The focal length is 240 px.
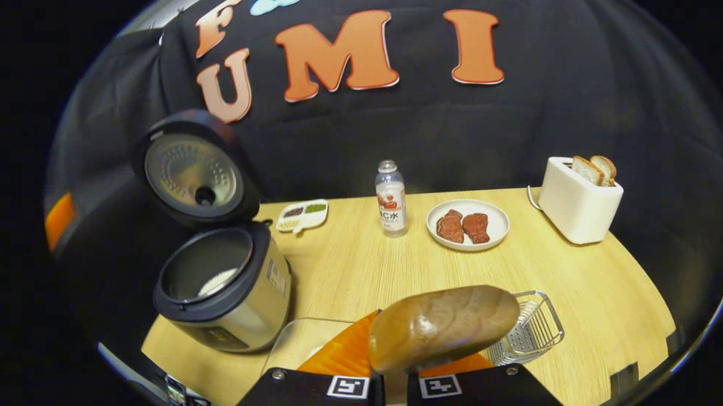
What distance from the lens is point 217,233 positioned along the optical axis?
1.201ft

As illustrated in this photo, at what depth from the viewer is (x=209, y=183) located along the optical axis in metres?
0.332

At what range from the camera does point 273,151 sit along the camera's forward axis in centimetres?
75.9

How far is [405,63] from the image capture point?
0.531 m

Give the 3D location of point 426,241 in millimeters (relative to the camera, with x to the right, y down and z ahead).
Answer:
(139, 95, 493)

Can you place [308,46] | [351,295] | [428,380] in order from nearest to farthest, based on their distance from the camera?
[428,380]
[351,295]
[308,46]

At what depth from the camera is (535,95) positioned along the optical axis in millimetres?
481

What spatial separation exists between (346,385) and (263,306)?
25.3 centimetres

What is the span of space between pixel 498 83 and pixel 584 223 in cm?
47.1

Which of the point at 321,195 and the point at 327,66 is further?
the point at 321,195

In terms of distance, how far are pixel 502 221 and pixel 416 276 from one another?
25.4 centimetres

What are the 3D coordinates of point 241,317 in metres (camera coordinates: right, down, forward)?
(-0.152, 0.156, 0.233)

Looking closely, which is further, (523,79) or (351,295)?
(523,79)

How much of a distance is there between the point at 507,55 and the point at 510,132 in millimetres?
266

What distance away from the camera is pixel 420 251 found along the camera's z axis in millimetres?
466

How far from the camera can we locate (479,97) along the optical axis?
537mm

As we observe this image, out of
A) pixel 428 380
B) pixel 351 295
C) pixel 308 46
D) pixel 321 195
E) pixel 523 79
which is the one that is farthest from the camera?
pixel 321 195

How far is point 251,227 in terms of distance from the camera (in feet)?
1.222

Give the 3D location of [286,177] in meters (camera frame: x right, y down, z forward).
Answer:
(-0.264, -0.103, 0.803)

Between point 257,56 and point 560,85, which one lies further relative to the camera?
point 257,56

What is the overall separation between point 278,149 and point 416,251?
57.5 centimetres

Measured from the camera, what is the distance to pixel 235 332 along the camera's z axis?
23.1cm

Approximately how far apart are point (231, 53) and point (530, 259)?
1.067 metres
